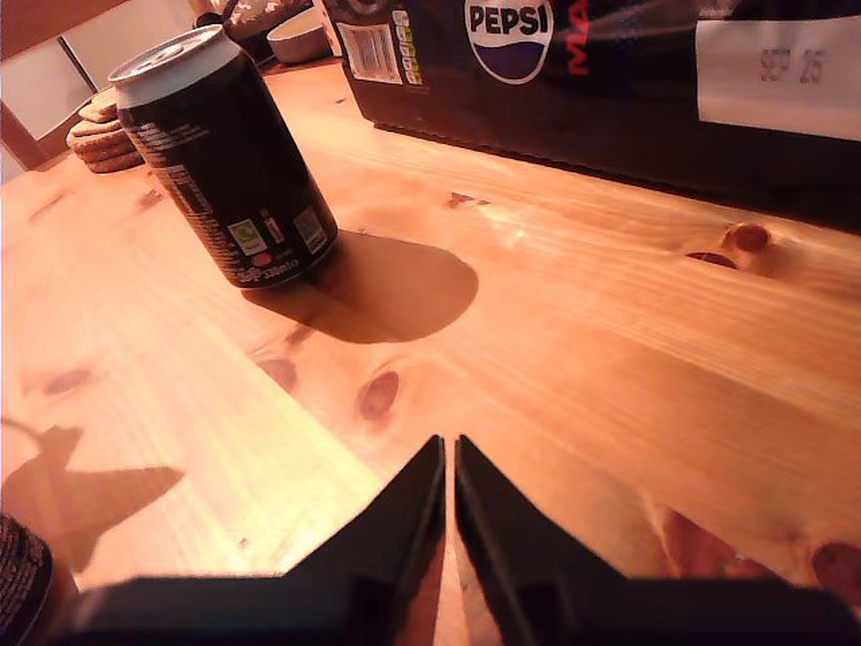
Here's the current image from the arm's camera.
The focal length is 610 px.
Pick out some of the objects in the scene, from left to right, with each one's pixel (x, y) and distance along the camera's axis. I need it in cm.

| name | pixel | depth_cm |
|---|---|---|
| stack of coasters | [100, 140] | 57.4 |
| black soda can | [197, 108] | 25.2 |
| white bowl | [302, 38] | 63.0 |
| black Pepsi box | [721, 97] | 21.8 |

